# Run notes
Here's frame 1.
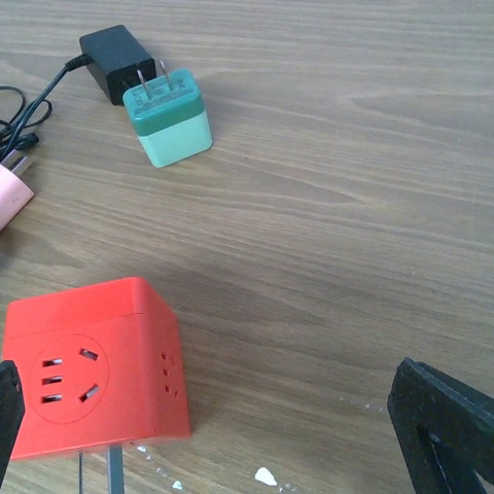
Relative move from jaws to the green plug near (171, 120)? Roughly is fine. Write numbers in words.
left one inch, up one inch, forward six inches
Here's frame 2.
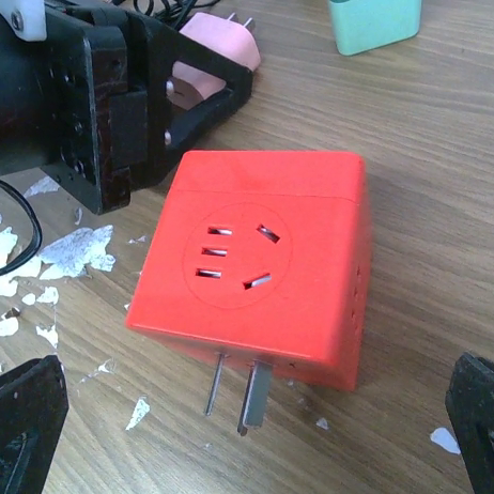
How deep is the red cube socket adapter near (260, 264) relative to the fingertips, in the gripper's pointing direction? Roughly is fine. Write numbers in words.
one inch
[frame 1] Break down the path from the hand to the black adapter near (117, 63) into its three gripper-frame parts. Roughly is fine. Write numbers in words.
left two inches, up three inches, forward eight inches
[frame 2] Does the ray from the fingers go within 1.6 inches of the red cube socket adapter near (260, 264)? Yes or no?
yes
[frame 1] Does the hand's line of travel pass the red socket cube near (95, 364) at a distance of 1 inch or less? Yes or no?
no
